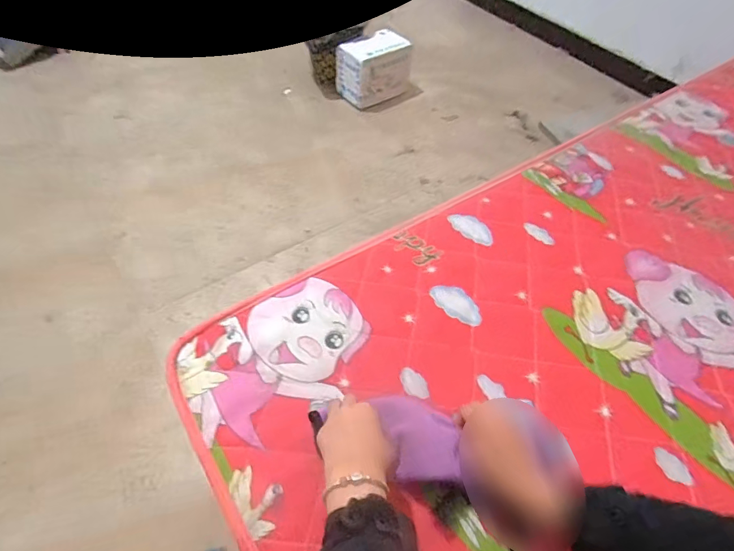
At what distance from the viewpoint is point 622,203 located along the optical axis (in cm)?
79.2

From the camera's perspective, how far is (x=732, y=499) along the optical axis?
500 mm

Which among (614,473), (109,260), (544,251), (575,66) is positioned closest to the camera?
(614,473)

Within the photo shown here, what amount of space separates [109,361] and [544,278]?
954 millimetres

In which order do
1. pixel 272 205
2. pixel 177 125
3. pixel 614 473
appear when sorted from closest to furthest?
1. pixel 614 473
2. pixel 272 205
3. pixel 177 125

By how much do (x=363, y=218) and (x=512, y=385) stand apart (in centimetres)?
82.3

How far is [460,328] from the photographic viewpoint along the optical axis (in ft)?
2.066

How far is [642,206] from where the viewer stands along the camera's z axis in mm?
793

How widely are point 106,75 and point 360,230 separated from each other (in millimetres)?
1140

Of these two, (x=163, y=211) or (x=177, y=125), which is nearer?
(x=163, y=211)

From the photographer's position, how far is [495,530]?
487 mm

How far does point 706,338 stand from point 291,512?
63.2 cm

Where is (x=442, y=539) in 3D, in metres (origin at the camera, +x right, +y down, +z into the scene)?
(0.082, 0.289, 0.474)

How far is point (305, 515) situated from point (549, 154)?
2.610 ft

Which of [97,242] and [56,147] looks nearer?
[97,242]

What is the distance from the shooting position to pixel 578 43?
2011mm

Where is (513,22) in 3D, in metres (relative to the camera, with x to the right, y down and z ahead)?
(0.739, -1.271, 2.184)

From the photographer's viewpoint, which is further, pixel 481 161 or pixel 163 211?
pixel 481 161

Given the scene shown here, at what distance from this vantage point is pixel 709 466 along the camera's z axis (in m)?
0.532

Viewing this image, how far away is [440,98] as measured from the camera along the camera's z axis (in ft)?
5.257

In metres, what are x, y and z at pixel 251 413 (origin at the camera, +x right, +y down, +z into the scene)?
(-0.146, 0.175, 0.550)

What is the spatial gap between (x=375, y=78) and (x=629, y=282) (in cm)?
116.7

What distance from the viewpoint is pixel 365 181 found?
1.368m
